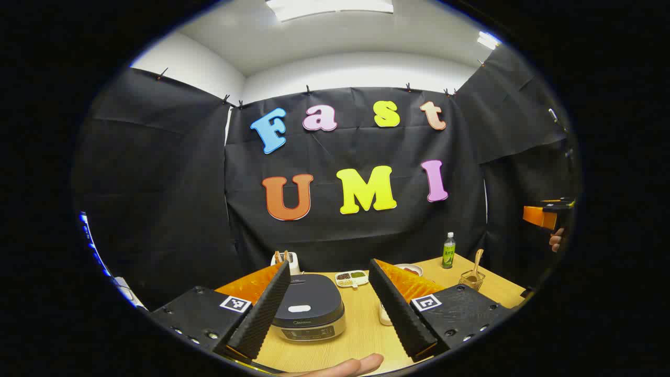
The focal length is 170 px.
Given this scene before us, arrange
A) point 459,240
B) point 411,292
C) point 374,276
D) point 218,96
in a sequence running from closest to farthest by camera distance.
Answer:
1. point 411,292
2. point 374,276
3. point 459,240
4. point 218,96

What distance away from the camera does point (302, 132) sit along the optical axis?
3.164ft

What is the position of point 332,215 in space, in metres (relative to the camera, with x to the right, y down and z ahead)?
(-0.002, 0.160, 0.912)

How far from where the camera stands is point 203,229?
711mm

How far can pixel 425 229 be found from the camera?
860 mm

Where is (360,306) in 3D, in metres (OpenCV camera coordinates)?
(0.097, 0.470, 0.451)

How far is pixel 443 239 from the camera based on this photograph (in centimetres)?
81.7

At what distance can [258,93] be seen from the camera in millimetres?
1208

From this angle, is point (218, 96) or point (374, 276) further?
point (218, 96)

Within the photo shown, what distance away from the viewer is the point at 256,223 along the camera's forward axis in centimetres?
91.0

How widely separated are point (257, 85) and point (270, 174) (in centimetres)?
117.4

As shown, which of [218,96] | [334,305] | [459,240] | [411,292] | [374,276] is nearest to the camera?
[411,292]

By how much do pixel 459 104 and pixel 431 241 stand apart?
1.160 meters

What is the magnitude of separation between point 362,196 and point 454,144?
0.740 meters

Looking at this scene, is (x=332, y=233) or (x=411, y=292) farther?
(x=332, y=233)

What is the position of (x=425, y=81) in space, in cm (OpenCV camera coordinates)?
(76.1, -101.3, 93.5)

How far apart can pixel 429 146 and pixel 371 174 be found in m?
0.443

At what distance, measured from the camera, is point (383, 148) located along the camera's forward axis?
94.0 centimetres

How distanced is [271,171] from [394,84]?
116.2cm

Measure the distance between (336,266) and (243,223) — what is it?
2.123 feet

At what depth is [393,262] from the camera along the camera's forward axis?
86.4 centimetres

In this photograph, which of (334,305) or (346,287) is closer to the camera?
(334,305)

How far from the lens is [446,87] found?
88.1 centimetres
